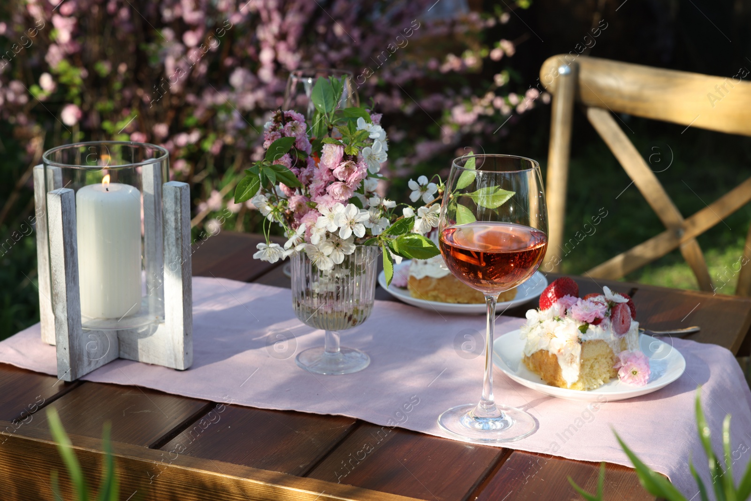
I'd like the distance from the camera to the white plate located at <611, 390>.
98.2 cm.

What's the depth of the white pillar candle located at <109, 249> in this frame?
101.3 cm.

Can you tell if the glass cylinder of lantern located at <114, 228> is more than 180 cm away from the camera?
No.

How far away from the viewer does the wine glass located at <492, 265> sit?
91.4 cm.

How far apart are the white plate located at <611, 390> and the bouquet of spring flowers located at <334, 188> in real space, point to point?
27.8 cm.

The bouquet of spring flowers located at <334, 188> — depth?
96.5 cm.

